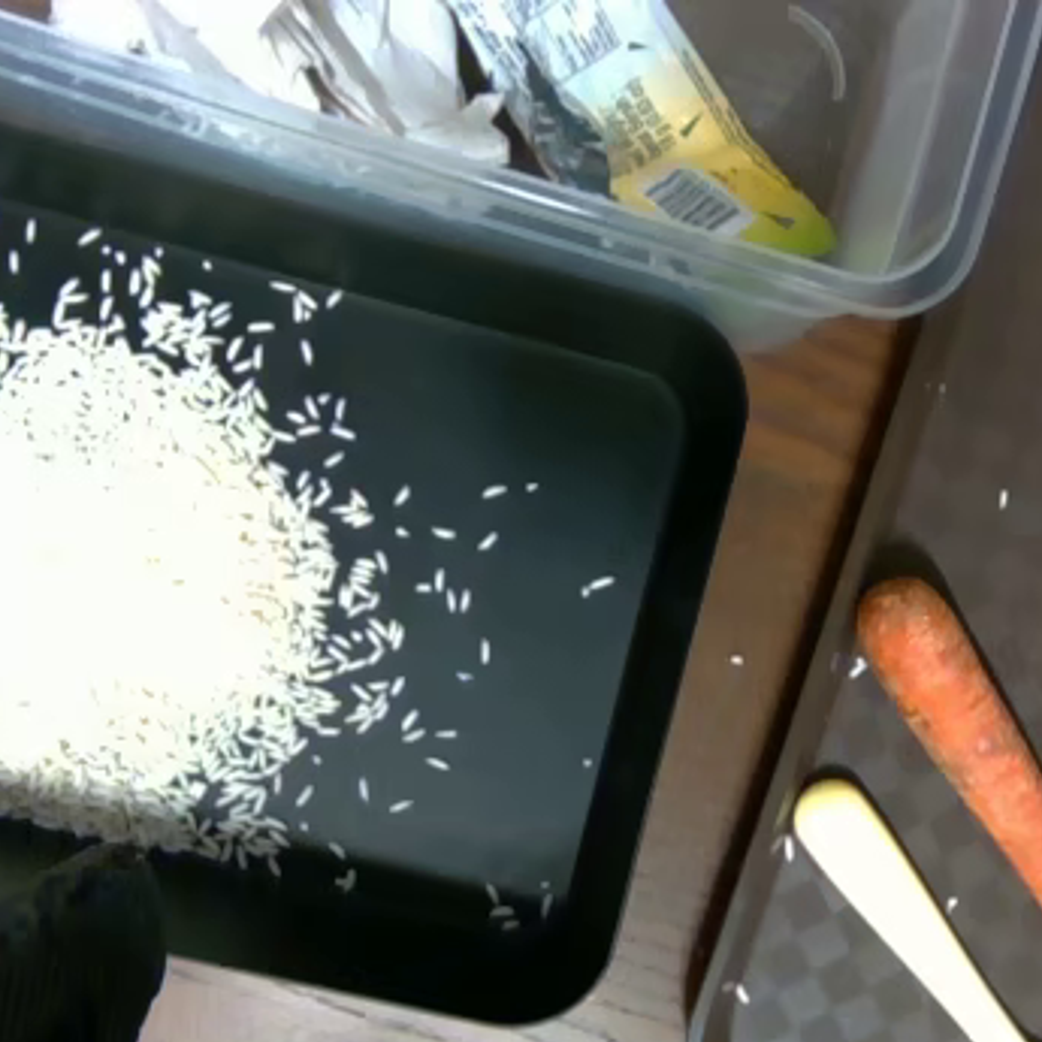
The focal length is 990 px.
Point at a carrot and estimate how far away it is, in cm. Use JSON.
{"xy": [913, 632], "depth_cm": 27.0}
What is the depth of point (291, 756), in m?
0.276
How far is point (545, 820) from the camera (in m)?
0.283
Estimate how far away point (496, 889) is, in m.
0.282
